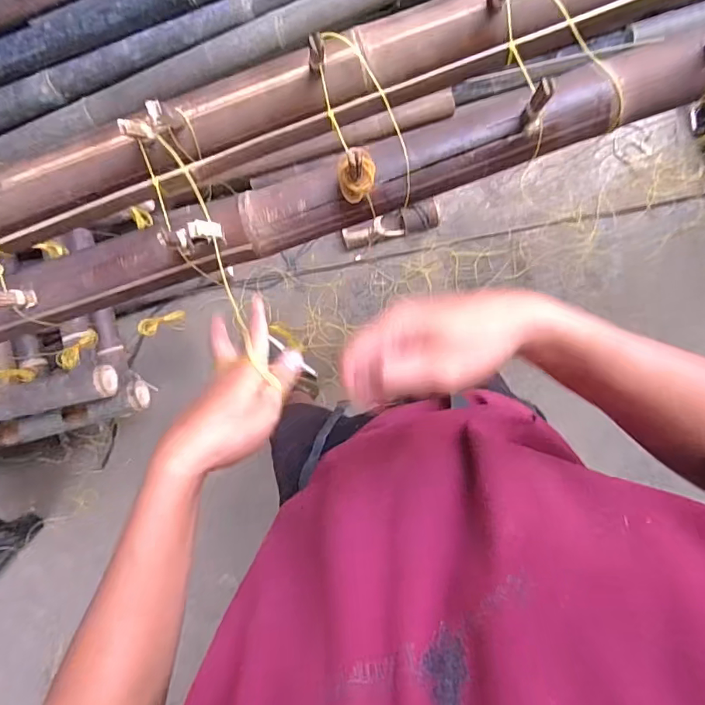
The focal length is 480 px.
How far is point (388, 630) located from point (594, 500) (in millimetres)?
148

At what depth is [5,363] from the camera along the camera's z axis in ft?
4.387

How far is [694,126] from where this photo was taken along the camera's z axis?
126.3 centimetres

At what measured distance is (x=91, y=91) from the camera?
0.979 metres

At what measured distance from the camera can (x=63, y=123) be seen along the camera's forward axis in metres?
1.004

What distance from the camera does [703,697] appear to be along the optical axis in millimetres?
182

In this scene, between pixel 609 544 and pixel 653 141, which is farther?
pixel 653 141

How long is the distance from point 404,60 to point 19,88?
90.5cm

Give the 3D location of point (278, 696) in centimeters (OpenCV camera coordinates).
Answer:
(-3.5, 16.2, 24.6)

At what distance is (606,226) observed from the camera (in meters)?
1.390

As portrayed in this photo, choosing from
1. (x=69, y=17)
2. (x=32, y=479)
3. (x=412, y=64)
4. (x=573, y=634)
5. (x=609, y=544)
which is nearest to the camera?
(x=573, y=634)

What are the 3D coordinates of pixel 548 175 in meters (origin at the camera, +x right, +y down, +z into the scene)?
(0.553, -0.503, 1.318)

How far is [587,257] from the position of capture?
1403 mm

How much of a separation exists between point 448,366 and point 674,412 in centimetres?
16.2

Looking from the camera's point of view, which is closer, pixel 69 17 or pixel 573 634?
pixel 573 634

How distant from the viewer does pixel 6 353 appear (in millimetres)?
1349

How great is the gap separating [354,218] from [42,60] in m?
0.873

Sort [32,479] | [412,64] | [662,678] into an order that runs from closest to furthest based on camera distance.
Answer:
[662,678]
[412,64]
[32,479]

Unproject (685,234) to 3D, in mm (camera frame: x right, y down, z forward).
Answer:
(986, -352, 1396)

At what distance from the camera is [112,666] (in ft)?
1.101

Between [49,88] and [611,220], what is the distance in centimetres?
146.0

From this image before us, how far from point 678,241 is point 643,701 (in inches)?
59.40
